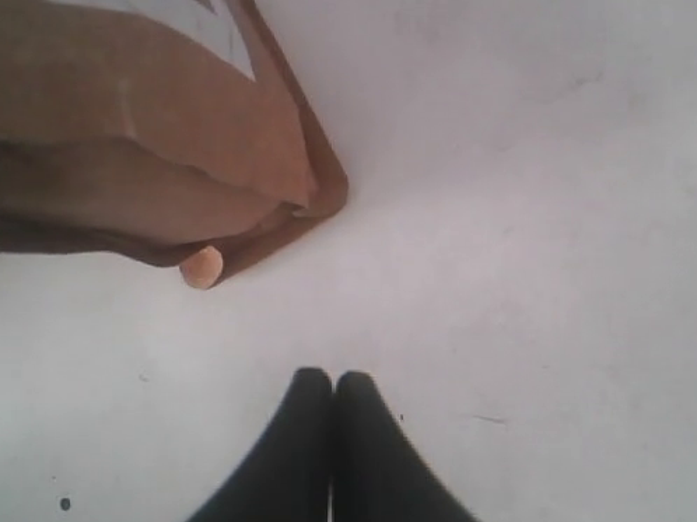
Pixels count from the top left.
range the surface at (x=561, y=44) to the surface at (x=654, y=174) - 2 inches
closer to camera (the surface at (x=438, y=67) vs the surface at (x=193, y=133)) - The surface at (x=193, y=133)
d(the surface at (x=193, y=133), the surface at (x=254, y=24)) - 4 inches
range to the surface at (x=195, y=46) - 6 inches
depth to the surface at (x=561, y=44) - 8 inches
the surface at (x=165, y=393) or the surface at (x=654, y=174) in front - The surface at (x=654, y=174)
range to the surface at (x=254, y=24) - 9 inches
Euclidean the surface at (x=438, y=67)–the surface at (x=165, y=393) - 5 inches
